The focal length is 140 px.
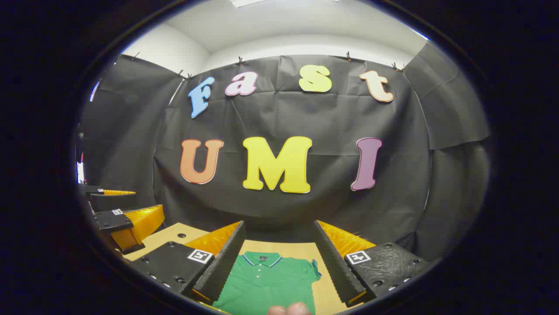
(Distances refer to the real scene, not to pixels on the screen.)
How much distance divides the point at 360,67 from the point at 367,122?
1.800 feet

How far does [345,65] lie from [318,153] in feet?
2.651

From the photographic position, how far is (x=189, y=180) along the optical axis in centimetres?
71.7

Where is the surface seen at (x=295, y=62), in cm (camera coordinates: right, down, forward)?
(10.3, -79.0, 75.0)

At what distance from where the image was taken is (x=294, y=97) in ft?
2.408

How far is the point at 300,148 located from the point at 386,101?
683 mm

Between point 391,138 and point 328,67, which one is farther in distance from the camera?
point 328,67

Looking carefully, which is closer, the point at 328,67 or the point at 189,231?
the point at 189,231

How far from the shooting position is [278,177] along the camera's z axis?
694 mm

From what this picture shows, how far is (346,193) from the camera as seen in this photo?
2.110ft

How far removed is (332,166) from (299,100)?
454 mm

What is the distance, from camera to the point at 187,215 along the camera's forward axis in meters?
0.722

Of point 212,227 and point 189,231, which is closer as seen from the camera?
point 189,231

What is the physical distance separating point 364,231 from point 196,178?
41.68 inches

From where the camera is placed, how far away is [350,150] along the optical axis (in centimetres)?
64.8

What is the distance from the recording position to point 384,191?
601 millimetres

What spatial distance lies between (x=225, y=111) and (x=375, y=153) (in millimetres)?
924

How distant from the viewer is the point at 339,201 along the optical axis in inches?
25.66

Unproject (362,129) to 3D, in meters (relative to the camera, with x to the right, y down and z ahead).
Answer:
(0.451, -0.196, 0.654)

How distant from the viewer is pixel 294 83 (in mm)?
736

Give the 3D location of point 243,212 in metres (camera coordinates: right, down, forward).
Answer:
(-0.199, 0.315, 0.697)
